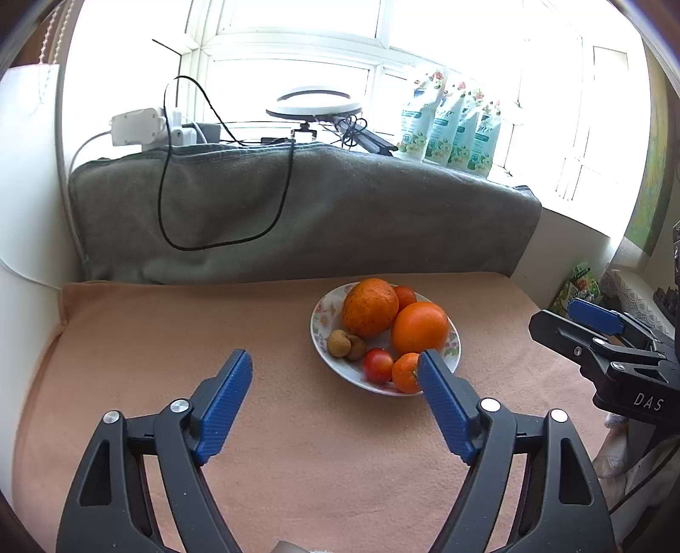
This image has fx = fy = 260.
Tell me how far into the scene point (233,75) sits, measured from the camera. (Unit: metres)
around 0.735 metres
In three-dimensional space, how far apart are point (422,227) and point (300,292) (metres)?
around 0.201 metres
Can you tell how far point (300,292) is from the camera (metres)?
around 0.363 metres
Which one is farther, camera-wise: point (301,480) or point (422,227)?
point (422,227)
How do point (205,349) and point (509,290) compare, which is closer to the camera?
point (205,349)
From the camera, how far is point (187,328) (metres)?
around 0.284 metres
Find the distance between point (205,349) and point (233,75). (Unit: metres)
around 1.045 metres
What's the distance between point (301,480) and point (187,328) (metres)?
around 0.222 metres
